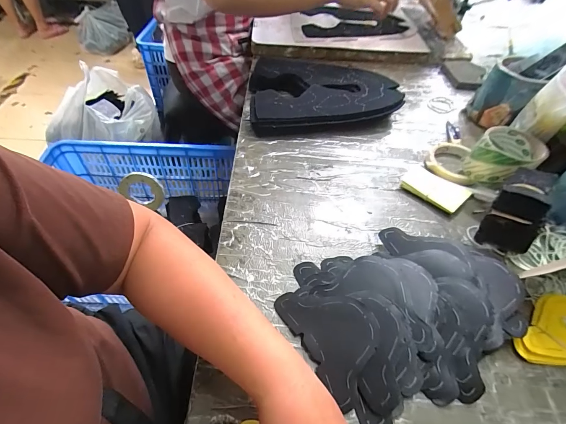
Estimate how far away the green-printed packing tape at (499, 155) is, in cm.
48.3
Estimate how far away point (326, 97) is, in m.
0.608
